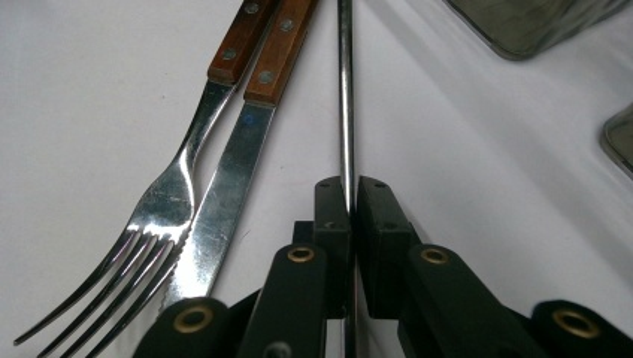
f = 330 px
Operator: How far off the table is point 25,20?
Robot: Its height is 0.0 inches.
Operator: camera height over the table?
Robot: It's 4.3 inches up.
